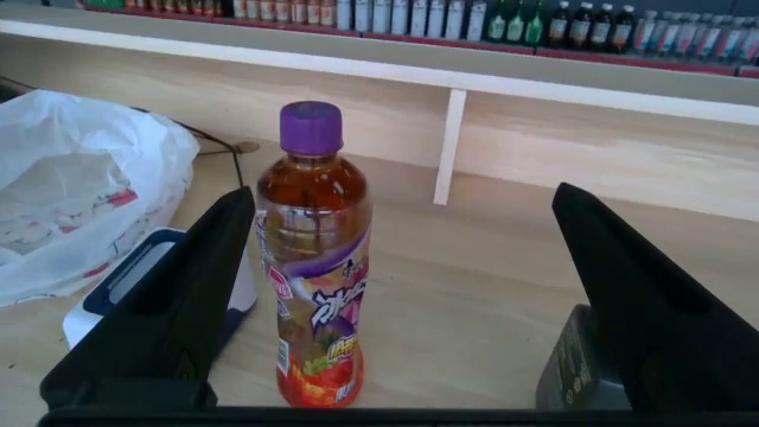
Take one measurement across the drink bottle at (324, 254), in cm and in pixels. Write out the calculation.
Real size ≈ 5.6 cm
Opposite edges: (261, 254), (368, 254)
Size in pixels = 368 - 261 = 107 px
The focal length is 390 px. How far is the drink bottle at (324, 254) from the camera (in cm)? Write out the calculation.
Depth = focal length · real size / size in pixels = 390 · 5.6 / 107 = 20.4 cm
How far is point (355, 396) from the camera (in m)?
0.292
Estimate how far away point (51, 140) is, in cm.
53.0
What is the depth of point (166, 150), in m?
0.506
